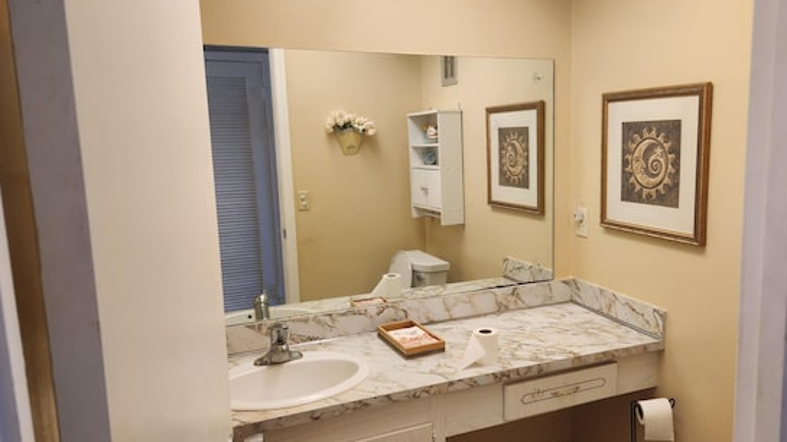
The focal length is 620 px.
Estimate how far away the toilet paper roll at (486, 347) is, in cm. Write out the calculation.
Opposite edges: (485, 327), (485, 364)
True size ~ 12.1 cm
Size in the image = 364 - 327 = 37 px
Distance from the camera = focal length * true size / size in the image = 620 * 12.1 / 37 = 202.8 cm
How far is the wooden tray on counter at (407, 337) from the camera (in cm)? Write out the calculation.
Opposite edges: (377, 329), (445, 349)
True size ~ 25.9 cm
Size in the image = sqrt((445 - 377)**2 + (349 - 329)**2) = 71 px
Distance from the camera = focal length * true size / size in the image = 620 * 25.9 / 71 = 226.2 cm
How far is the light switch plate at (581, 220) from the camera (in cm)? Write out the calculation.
Opposite edges: (581, 206), (581, 237)
True size ~ 13.2 cm
Size in the image = 237 - 206 = 31 px
Distance from the camera = focal length * true size / size in the image = 620 * 13.2 / 31 = 264.0 cm
